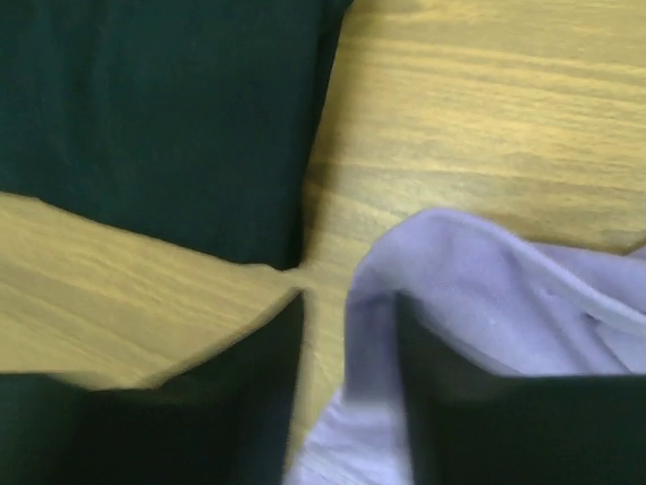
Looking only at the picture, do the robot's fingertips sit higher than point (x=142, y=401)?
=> yes
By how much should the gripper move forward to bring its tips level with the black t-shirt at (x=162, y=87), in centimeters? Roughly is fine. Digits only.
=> 9
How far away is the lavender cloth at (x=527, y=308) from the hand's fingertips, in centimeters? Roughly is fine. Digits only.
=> 6
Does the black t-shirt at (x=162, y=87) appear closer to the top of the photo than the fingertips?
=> yes
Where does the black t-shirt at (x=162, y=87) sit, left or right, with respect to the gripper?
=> left
